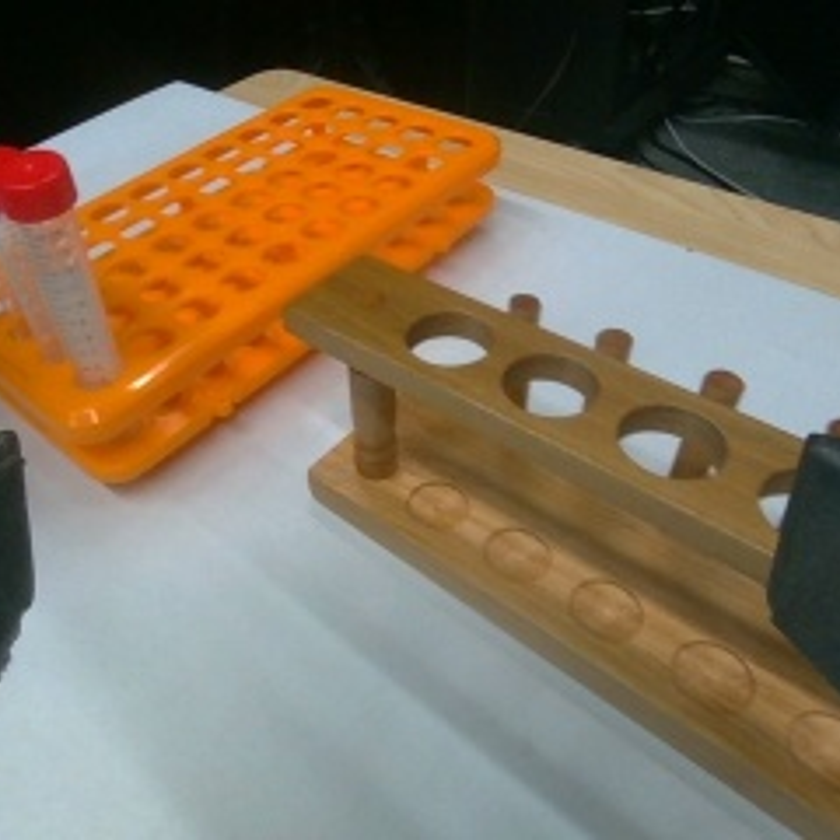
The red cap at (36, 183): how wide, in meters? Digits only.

0.018

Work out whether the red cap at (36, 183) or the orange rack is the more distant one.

orange rack

